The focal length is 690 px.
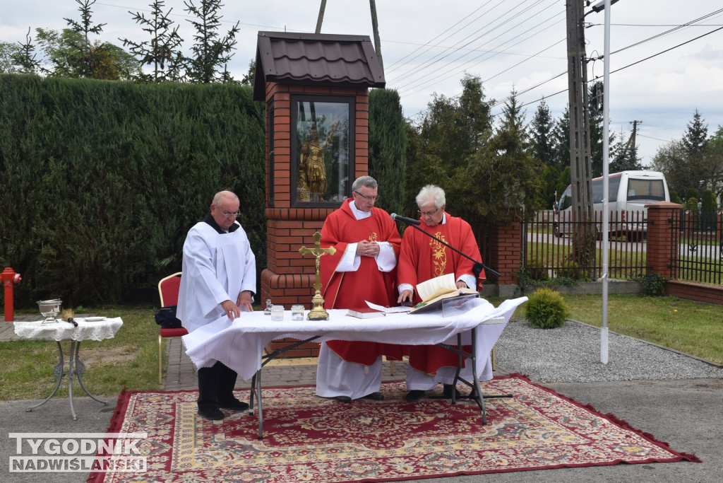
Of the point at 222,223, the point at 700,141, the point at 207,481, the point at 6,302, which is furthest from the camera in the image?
the point at 700,141

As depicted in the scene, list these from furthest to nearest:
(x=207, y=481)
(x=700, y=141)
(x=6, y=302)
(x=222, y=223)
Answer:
(x=700, y=141)
(x=6, y=302)
(x=222, y=223)
(x=207, y=481)

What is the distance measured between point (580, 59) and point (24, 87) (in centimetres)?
1015

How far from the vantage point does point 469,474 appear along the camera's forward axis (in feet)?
13.4

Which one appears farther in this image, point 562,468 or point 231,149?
point 231,149

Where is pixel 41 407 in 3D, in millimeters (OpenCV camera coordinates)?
(-2532, 1312, 5434)

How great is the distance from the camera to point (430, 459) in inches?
171

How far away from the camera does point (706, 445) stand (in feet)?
15.2

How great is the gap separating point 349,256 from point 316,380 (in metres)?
1.09

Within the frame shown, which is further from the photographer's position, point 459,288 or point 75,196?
point 75,196

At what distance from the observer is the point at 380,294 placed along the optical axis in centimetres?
585

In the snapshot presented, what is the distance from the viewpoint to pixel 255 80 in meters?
7.98

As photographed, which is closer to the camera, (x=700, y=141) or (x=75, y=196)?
(x=75, y=196)

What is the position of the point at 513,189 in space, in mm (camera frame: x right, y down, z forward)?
(2603, -894, 11758)

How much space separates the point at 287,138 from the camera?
23.6ft

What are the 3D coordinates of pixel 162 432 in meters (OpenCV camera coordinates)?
(-1.39, 1.33, 4.80)

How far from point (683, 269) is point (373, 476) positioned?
10.3m

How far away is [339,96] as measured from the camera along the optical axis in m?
7.26

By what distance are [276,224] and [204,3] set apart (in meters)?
9.83

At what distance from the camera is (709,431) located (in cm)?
496

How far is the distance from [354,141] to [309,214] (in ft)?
3.02

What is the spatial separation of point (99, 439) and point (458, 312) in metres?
2.69

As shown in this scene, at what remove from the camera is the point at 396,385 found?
626 centimetres
